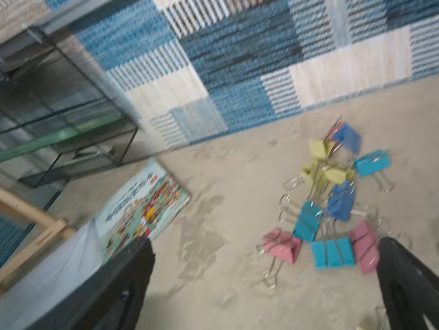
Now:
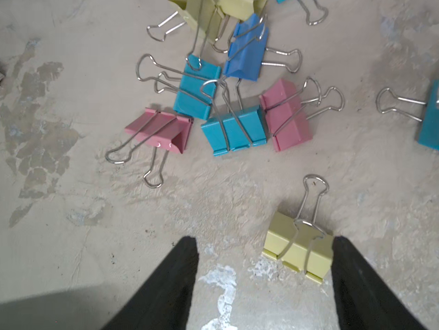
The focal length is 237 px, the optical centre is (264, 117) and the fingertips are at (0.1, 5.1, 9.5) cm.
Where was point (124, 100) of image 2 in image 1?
[258, 223]
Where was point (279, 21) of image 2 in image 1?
[361, 187]
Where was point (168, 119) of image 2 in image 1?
[286, 239]
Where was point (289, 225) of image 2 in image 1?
out of view
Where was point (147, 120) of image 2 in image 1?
[272, 237]
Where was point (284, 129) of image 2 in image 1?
[367, 256]
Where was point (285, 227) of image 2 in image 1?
out of view
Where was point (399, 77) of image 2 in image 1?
out of view
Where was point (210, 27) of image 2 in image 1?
[318, 186]
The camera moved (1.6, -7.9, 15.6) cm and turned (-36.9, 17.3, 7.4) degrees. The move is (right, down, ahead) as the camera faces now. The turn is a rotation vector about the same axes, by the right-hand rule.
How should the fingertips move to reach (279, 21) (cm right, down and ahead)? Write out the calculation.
In image 1: (361, 187)
Lens distortion: small
With the camera's turn undone = (361, 187) rotated by (36.9, -17.3, -7.4) degrees = (282, 20)
Shift in x = 282 - 279 = 3 px, too small to triangulate
Estimated depth ≈ 23.8 cm
Right of the camera ≈ 1.5 cm
Down from the camera ≈ -9.0 cm
From the fingertips = (right, down, depth) - fingertips = (1.5, -9.0, 23.8) - (0.1, 5.1, 9.5) = (1.4, -14.1, 14.3) cm
Would closing now pinch that exact spot? no
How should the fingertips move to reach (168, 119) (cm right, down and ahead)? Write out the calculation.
In image 1: (286, 239)
Lens distortion: small
With the camera's turn undone = (286, 239) rotated by (36.9, -17.3, -7.4) degrees = (217, 78)
Shift in x = 217 - 168 = 49 px
Pixels from centre = 217 - 264 = -47 px
Depth = (focal length * move right - pixels from centre * move ahead) / shift = (237 * 1.6 - (-47) * 15.6) / 49 = (379.2 - (-733.2)) / 49 = 1112.4 / 49 = 22.7 cm
Right of the camera = (x - centre x) * depth / focal length = (168 - 264) * 22.7 / 237 = -9.2 cm
Down from the camera = (y - centre y) * depth / focal length = (119 - 117) * 22.7 / 237 = 0.2 cm
From the fingertips = (right, down, depth) - fingertips = (-9.2, 0.2, 22.7) - (0.1, 5.1, 9.5) = (-9.3, -4.9, 13.2) cm
Would closing now pinch that exact spot? no
